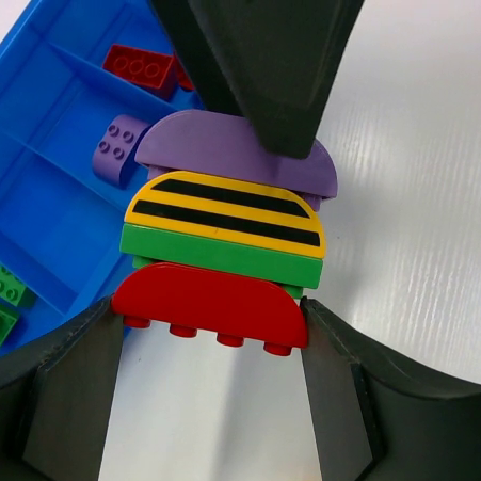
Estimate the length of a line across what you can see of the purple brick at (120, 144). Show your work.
Actual span ≈ 5.8 cm
Opposite edges: (106, 180), (132, 117)
Span in the image = sqrt((132 - 106)^2 + (180 - 117)^2) = 68 px
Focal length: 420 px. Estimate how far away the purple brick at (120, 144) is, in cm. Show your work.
Distance from the camera = focal length * actual span / span in the image = 420 * 5.8 / 68 = 35.8 cm
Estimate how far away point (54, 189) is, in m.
0.38
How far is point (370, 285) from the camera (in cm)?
29.6
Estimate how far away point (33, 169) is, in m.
0.39
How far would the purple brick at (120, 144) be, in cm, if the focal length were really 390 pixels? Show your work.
Distance from the camera = focal length * actual span / span in the image = 390 * 5.8 / 68 = 33.3 cm
